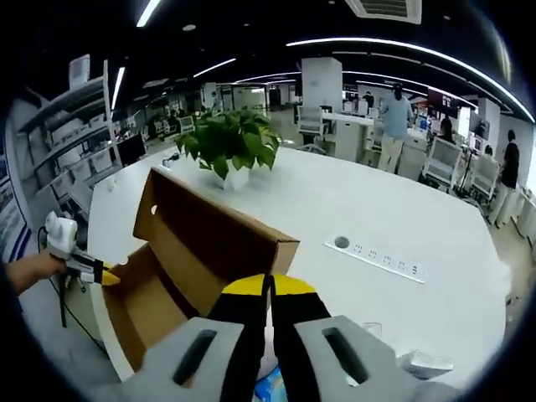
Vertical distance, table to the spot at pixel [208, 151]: 17.2 centimetres
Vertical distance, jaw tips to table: 20.5 centimetres
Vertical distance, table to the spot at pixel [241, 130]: 22.4 centimetres
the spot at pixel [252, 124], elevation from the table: 23.9 centimetres
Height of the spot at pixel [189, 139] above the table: 21.6 centimetres
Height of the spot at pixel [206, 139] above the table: 21.8 centimetres
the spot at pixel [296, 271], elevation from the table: 0.0 centimetres
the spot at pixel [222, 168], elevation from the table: 12.9 centimetres
